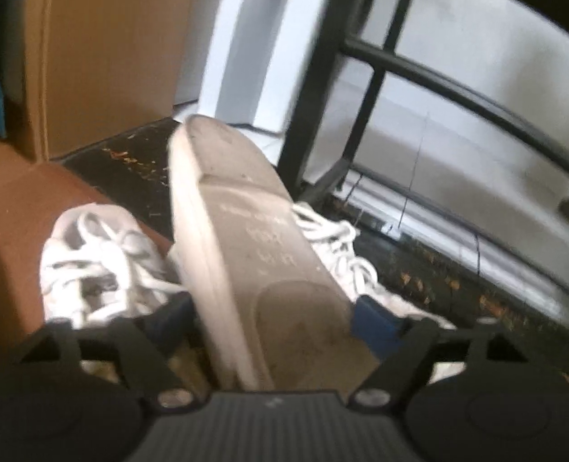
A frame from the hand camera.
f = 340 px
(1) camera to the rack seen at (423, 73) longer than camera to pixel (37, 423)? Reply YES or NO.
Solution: YES
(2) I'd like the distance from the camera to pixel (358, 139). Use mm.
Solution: 531 mm
